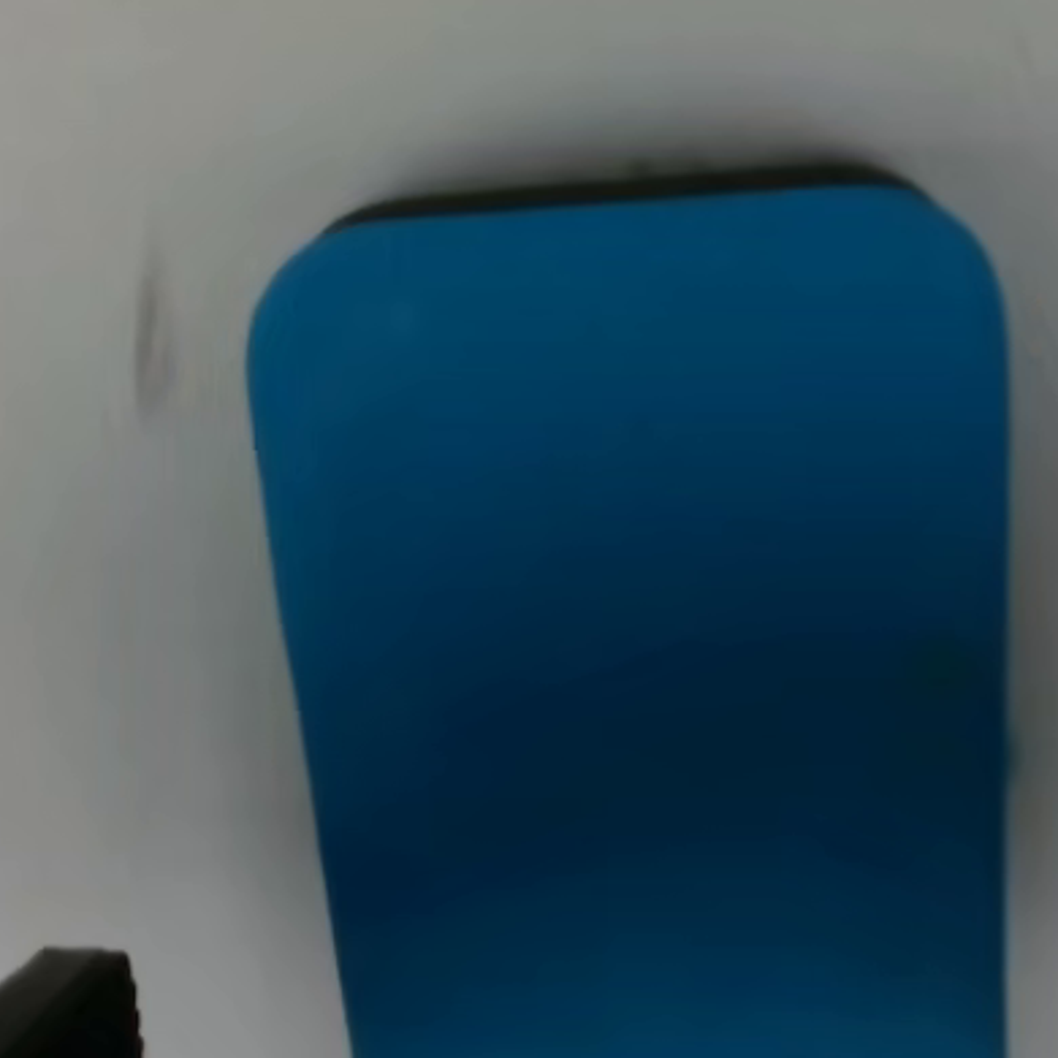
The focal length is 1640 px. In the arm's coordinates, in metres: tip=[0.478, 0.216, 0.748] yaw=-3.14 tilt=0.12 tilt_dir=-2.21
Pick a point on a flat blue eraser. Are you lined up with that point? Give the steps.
Flat blue eraser: pixel (636, 660)
Going straight down, the gripper lands at: (656, 937)
Gap right in the image: about -0.001 m
Gap up in the image: about 0.024 m
Image right, in the arm's axes = (cos(yaw), sin(yaw)) = (cos(-3.14), sin(-3.14)) = (-1.000, -0.002)
Image up, in the arm's axes = (-sin(yaw), cos(yaw)) = (0.002, -1.000)
Move = gap right * image right + gap up * image up = -0.001 * (-1.000, -0.002) + 0.024 * (0.002, -1.000) = (0.001, -0.024) m
Goal = tip + move = (0.478, 0.216) + (0.001, -0.024) = (0.479, 0.192) m
Length of the move = sqrt(0.001^2 + (-0.024)^2) = 0.024 m
Lined up (within 0.02 m)? 0.024 >= 0.02, so no
